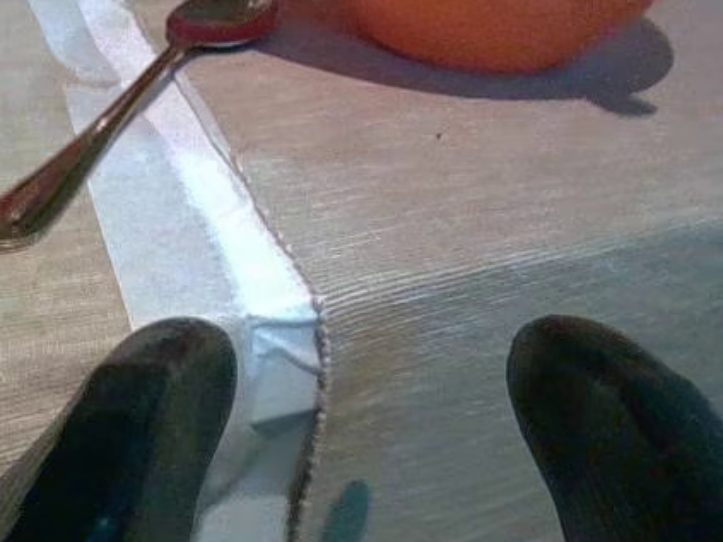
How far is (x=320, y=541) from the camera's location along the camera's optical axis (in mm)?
232

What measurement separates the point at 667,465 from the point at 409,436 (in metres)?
0.14

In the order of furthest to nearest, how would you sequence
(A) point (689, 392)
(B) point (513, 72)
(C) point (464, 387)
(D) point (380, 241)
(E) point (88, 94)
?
1. (B) point (513, 72)
2. (E) point (88, 94)
3. (C) point (464, 387)
4. (D) point (380, 241)
5. (A) point (689, 392)

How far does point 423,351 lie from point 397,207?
0.04 m

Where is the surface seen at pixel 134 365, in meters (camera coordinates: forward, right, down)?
(0.082, -0.028, 0.011)

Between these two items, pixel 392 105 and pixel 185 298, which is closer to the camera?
pixel 185 298

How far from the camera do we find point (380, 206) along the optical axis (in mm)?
184

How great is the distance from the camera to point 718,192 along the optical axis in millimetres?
209

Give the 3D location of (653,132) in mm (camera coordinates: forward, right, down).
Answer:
(237, 97, -46)

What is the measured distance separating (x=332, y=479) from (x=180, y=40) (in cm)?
17.2

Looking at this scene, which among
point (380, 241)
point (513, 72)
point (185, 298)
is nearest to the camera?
point (185, 298)

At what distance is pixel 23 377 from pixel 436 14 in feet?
0.58

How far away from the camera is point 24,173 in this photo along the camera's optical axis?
17.9cm

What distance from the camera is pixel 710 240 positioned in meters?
0.20

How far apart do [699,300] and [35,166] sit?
19.6 centimetres

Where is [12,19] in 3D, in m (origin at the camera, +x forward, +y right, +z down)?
(0.274, -0.142, -0.102)

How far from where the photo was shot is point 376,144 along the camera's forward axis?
8.35 inches

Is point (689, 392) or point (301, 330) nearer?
point (689, 392)

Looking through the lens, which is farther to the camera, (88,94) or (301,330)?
(88,94)

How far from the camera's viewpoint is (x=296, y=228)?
172 millimetres

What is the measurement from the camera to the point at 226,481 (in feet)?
0.64

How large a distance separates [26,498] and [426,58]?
0.773 feet

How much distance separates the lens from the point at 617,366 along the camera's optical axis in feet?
0.27
